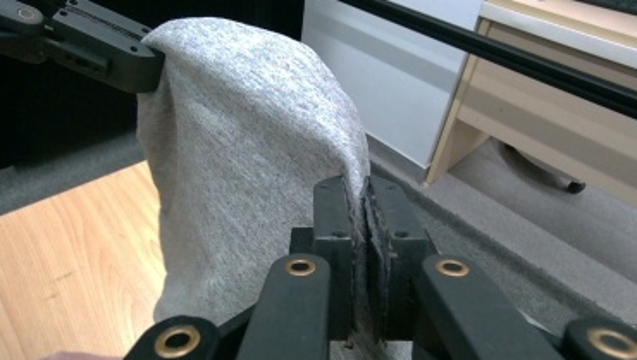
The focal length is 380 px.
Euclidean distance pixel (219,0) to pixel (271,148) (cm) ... 147.0
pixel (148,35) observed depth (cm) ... 16.1
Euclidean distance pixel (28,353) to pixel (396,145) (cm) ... 136.7
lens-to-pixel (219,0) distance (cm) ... 139.4
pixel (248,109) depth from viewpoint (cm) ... 12.5
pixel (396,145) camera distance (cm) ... 155.2
